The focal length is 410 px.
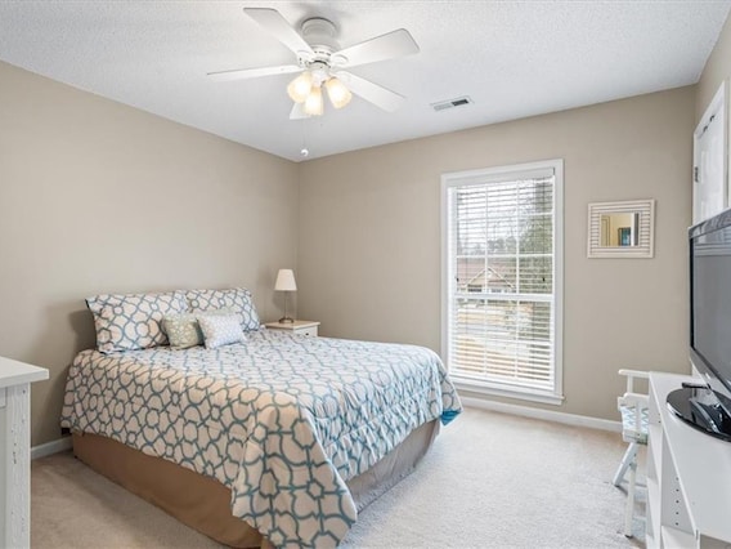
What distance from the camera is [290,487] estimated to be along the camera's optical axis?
1.70 metres

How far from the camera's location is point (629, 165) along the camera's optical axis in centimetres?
317

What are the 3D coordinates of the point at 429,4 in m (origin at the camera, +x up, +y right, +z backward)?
(1.33, 0.31, -2.04)

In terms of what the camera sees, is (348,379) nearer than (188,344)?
Yes

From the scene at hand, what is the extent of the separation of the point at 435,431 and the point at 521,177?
226 cm

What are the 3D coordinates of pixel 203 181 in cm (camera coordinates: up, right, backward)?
(87, -152, -387)

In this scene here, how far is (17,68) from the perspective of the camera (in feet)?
8.75

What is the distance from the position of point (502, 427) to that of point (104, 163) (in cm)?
375

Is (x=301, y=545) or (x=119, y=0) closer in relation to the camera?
(x=301, y=545)

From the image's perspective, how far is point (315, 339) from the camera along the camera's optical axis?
11.1ft

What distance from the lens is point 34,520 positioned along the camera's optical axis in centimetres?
208

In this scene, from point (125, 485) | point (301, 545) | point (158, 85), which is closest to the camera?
point (301, 545)

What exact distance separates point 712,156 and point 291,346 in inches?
115

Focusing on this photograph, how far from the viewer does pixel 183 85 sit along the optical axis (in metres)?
2.93

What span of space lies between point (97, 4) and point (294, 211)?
2993 millimetres

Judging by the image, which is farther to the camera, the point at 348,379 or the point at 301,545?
the point at 348,379

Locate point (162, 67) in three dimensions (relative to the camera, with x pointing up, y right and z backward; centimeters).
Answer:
(134, -131, -267)

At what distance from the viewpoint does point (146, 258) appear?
11.2 ft

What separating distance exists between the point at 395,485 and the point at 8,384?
6.55ft

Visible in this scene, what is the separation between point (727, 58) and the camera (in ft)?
6.99

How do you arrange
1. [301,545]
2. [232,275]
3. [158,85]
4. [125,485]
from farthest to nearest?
[232,275] > [158,85] > [125,485] > [301,545]

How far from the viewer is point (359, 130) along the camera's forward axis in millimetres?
3922

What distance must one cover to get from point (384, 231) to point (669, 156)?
2.44 metres
